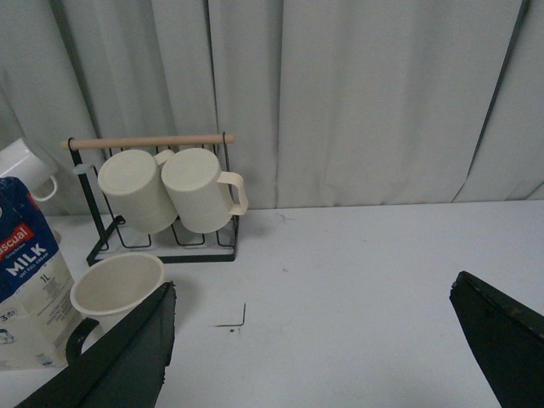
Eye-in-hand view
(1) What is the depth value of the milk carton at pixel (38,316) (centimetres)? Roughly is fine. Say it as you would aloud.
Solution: thirty-two centimetres
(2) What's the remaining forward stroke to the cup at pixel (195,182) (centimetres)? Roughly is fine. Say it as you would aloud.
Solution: thirty centimetres
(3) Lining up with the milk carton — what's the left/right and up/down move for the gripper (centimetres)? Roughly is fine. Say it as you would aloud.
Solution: left: twenty-three centimetres, down: eighteen centimetres
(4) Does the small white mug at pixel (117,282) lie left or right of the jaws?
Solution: left
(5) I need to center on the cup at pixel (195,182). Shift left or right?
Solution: left
